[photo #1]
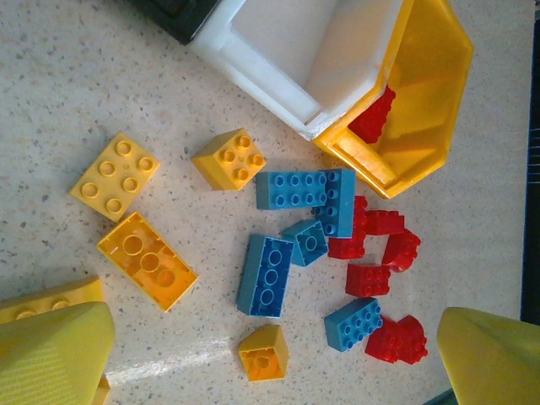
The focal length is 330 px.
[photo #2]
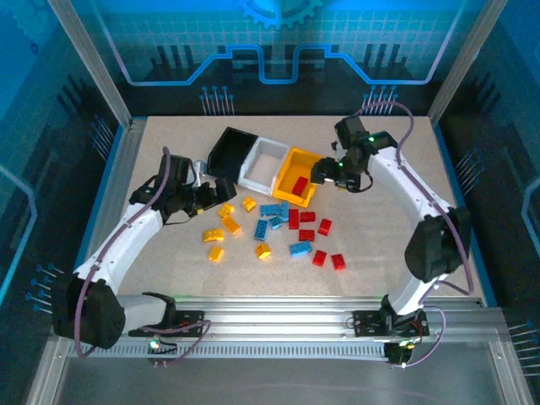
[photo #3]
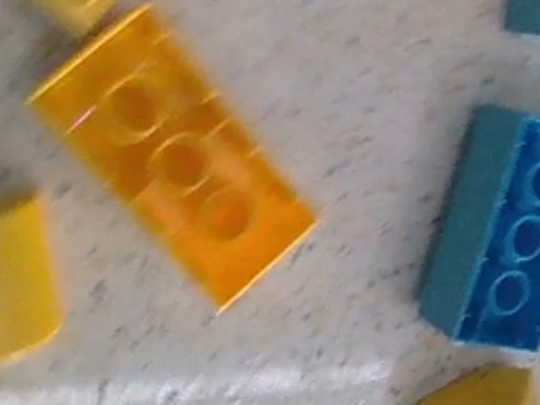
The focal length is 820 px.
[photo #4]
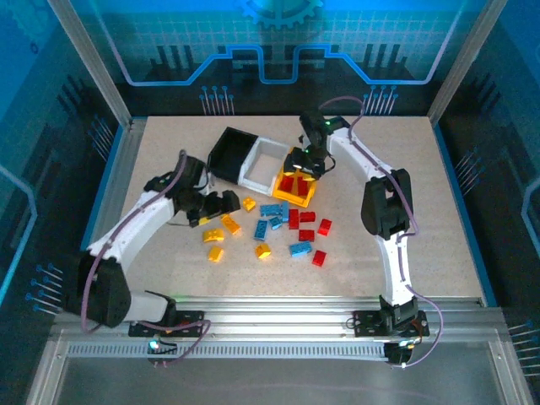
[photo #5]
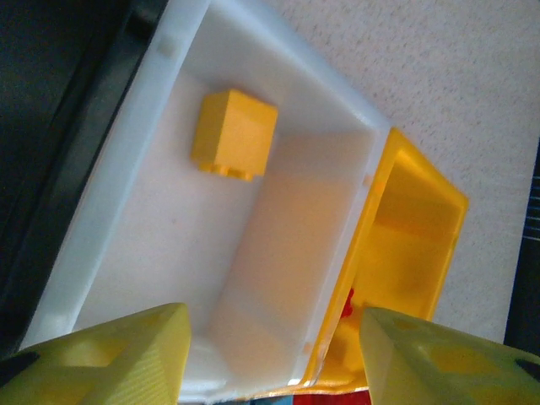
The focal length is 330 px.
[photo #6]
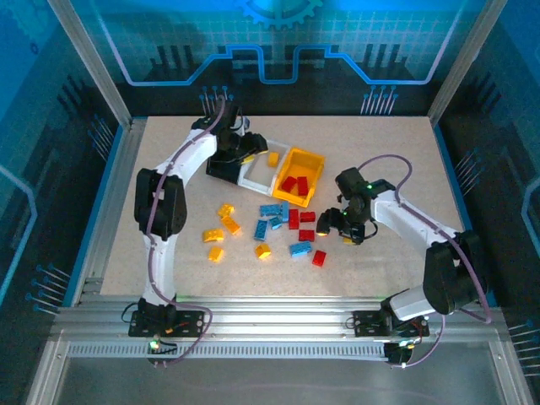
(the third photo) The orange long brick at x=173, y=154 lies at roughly eighteen centimetres from the camera.
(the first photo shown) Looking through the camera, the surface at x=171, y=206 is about twenty-four centimetres away.
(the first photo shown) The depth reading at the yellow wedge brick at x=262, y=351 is twenty-seven centimetres.
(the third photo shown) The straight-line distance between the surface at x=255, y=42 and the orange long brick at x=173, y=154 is four centimetres.
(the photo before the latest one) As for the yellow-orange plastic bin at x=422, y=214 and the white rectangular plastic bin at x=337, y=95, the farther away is the yellow-orange plastic bin.
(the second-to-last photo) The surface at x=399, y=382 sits seven centimetres from the camera.
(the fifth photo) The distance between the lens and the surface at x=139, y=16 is ten centimetres.
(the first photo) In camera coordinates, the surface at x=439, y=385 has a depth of forty-seven centimetres.
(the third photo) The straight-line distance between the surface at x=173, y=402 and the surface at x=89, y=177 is six centimetres.
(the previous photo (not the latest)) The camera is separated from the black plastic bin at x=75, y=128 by nine centimetres.
